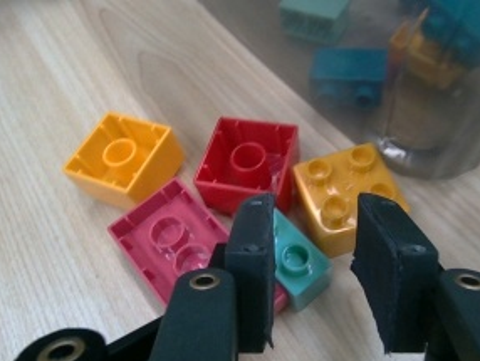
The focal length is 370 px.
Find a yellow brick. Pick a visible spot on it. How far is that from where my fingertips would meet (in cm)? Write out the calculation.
Where the fingertips would meet: at (314, 222), depth ≈ 11.2 cm
Yellow brick: at (343, 202), depth ≈ 12.0 cm
Ahead = object depth − fingertip depth = 12.0 − 11.2 = 0.8 cm
Right of the fingertips ≈ 1.0 cm
Down from the fingertips ≈ -0.6 cm
Straight-line distance = √(ahead² + right² + down²) = √(0.8² + 1.0² + (-0.6)²) = 1.4 cm
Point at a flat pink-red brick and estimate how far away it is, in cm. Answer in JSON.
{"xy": [166, 240], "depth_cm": 13.2}
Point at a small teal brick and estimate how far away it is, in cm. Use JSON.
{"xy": [297, 259], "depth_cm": 11.4}
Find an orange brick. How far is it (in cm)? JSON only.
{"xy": [123, 160], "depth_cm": 14.4}
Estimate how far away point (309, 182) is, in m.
0.126
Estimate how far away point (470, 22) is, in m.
0.080
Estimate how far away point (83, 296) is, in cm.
13.4
